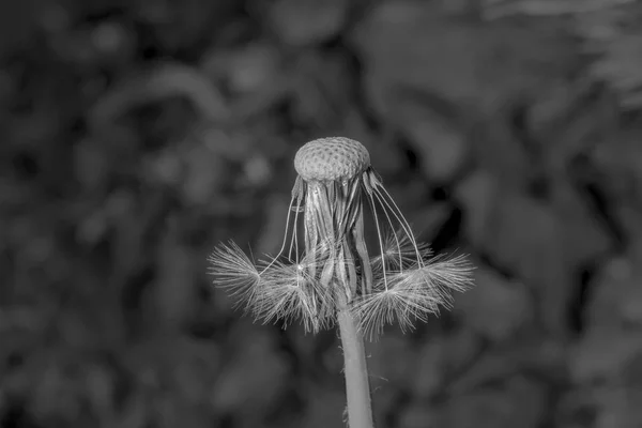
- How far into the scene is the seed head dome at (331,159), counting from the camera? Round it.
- Roughly 17 cm.
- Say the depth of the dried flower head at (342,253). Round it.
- Roughly 17 cm.
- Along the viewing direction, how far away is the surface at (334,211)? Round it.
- Roughly 17 cm.
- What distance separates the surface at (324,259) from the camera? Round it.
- Roughly 17 cm.
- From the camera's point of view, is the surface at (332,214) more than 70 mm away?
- Yes.
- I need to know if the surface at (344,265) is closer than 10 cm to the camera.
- No.
